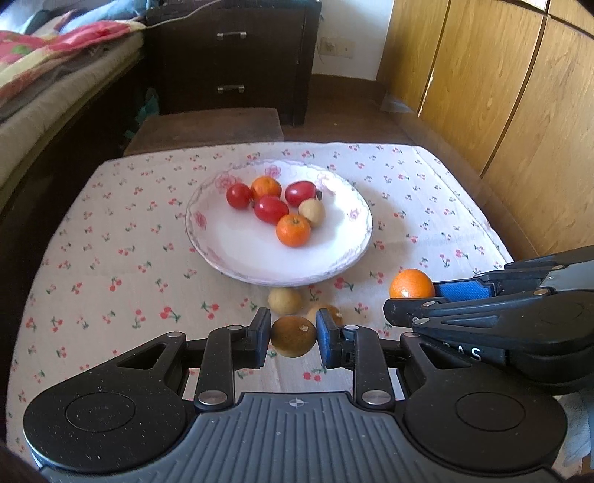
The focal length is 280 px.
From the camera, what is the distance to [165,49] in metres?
0.64

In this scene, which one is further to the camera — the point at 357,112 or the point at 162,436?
the point at 357,112

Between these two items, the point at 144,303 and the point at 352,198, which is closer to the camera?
the point at 144,303

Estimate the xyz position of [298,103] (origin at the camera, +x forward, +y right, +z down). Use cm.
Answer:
(90.7, 0.9, -53.6)

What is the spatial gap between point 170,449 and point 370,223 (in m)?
0.25

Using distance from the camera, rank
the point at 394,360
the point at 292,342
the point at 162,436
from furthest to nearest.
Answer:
1. the point at 292,342
2. the point at 394,360
3. the point at 162,436

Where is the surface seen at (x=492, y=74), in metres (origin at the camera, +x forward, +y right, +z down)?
(0.541, 0.582, -0.524)

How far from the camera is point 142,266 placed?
0.24m

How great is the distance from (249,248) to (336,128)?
0.91 m

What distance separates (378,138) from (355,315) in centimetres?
96.7

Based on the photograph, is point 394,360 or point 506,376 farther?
point 394,360

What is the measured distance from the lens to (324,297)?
247 mm

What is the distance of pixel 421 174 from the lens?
396mm

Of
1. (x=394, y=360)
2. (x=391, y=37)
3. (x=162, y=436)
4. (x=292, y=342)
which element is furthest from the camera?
(x=391, y=37)

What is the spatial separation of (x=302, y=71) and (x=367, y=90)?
0.59 metres

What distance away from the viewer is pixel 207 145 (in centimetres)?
40.0

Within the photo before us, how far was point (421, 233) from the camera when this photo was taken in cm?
31.1

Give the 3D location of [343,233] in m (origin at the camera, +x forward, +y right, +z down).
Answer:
(0.285, 0.049, -0.019)

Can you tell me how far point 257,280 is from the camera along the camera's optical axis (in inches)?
8.28

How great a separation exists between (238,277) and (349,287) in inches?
4.16

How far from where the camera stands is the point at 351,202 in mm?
297

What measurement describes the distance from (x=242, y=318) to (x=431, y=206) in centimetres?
28.7

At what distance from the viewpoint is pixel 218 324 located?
0.22m
